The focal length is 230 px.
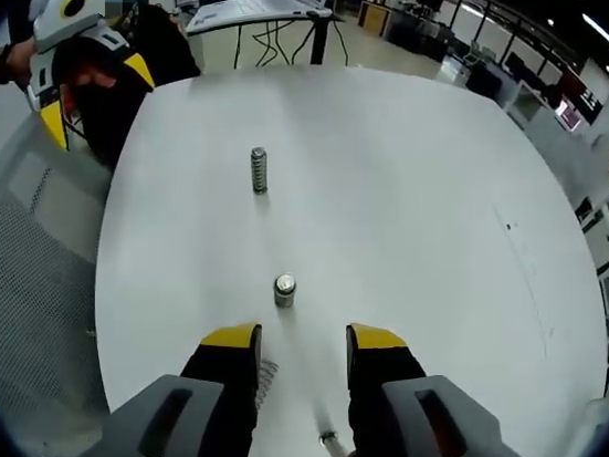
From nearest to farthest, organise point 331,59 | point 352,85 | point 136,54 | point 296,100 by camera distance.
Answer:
point 136,54 < point 296,100 < point 352,85 < point 331,59

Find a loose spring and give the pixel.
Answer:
[263,382]

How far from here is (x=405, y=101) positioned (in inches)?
16.54

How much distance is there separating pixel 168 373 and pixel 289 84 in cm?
48.1

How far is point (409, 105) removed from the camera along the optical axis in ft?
1.350

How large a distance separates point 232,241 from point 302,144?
0.165m

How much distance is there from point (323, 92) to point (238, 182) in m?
0.263

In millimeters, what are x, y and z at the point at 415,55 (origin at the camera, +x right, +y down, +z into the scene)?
(2098, -3209, 3140)

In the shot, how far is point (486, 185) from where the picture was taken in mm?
323

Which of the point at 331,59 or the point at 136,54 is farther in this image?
the point at 331,59

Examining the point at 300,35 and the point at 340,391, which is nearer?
the point at 340,391

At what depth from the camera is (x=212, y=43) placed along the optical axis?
231.3 centimetres

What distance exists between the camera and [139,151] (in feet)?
0.903

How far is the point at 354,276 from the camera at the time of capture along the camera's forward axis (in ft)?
0.725

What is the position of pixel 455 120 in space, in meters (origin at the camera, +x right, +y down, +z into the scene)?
(0.360, -0.254, 0.426)

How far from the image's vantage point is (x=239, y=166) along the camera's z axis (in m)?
0.273

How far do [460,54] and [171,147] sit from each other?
5593mm

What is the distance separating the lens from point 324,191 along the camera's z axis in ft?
0.875
